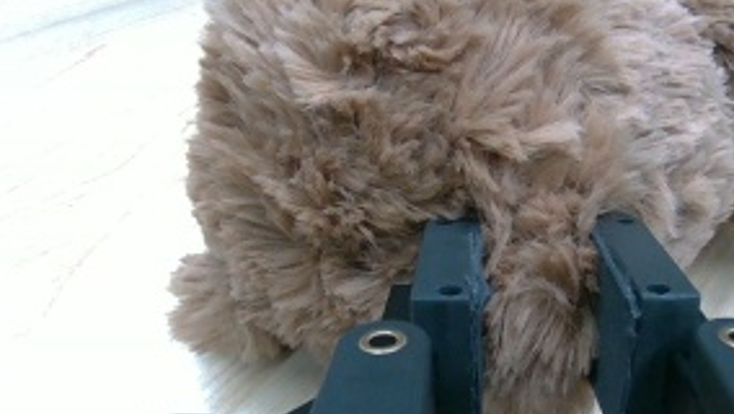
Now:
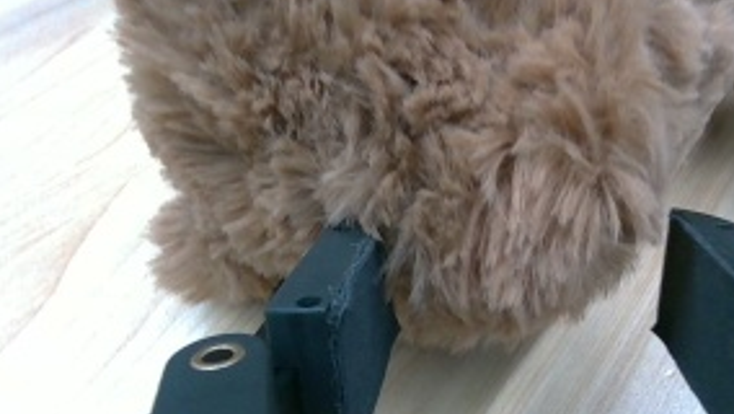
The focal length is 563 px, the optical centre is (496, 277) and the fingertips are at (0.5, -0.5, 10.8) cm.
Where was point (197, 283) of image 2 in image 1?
[210, 337]
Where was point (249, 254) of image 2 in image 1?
[289, 327]
